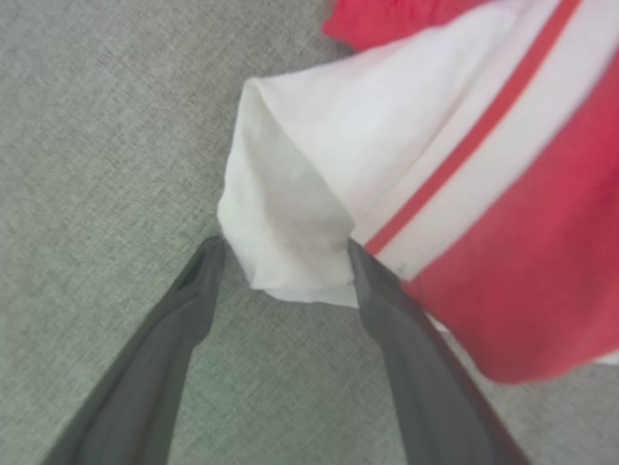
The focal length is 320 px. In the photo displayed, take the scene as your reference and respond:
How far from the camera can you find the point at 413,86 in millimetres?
78

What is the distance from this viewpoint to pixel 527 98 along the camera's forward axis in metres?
0.075

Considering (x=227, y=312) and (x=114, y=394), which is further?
(x=227, y=312)

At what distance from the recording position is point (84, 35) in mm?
81

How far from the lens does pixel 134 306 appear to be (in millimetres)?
91

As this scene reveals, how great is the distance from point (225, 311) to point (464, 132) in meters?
0.080

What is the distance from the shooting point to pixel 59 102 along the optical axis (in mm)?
84

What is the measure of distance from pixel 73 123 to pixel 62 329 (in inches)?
2.44

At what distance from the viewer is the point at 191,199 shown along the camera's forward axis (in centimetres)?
8.6

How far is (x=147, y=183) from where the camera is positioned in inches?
3.38

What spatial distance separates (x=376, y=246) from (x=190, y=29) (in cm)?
7.7

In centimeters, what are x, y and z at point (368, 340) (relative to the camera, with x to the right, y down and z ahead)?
(1.7, 3.1, 9.2)

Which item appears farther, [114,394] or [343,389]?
[343,389]

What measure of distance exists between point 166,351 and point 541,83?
107 mm

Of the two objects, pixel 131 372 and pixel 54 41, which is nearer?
pixel 131 372

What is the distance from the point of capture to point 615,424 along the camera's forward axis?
9.9cm

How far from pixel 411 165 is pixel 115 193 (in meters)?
0.082

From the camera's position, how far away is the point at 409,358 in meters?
0.067

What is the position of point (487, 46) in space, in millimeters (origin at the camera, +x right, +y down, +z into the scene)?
(43, -46, 76)

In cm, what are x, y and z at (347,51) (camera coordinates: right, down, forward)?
(1.0, -4.6, 7.9)

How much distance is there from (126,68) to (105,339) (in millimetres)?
79
